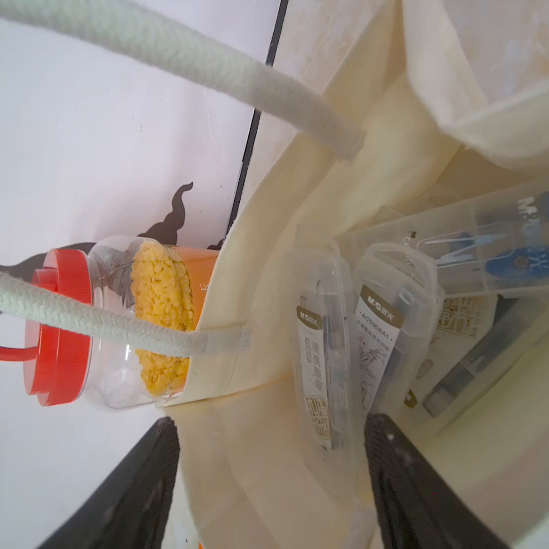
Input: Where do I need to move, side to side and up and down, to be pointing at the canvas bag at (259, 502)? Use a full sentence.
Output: To aim the arm at the canvas bag at (259, 502), jog it 0.4 cm left and 8.6 cm down.
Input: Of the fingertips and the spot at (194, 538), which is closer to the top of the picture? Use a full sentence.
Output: The fingertips are nearer the top of the picture than the spot at (194, 538).
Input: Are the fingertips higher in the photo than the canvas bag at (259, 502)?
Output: Yes.
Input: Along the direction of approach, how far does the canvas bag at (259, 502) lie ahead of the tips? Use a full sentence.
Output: The remaining forward travel before the fingers are even with the canvas bag at (259, 502) is 2.7 cm.
